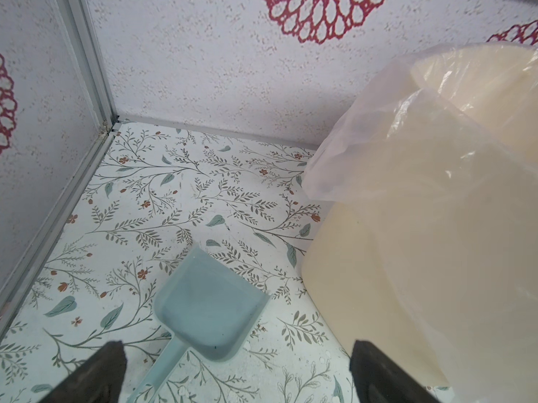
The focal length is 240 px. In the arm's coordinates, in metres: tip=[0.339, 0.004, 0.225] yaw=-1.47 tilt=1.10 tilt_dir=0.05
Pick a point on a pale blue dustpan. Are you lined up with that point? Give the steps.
Pale blue dustpan: pixel (208, 304)
Spot straight below the gripper: (214, 390)
Gap right in the image ≈ -0.012 m
Gap up in the image ≈ 0.086 m
Image right, in the arm's axes = (cos(yaw), sin(yaw)) = (cos(-1.47), sin(-1.47)) = (0.101, -0.995)
Image up, in the arm's axes = (-sin(yaw), cos(yaw)) = (0.995, 0.101)
Move = gap right × image right + gap up × image up = -0.012 × (0.101, -0.995) + 0.086 × (0.995, 0.101) = (0.084, 0.021) m
Goal = tip + move = (0.339, 0.004) + (0.084, 0.021) = (0.423, 0.025) m
Distance to move = √(0.084² + 0.021²) = 0.087 m
Lined up (within 0.02 m)? 0.087 ≥ 0.02, so no
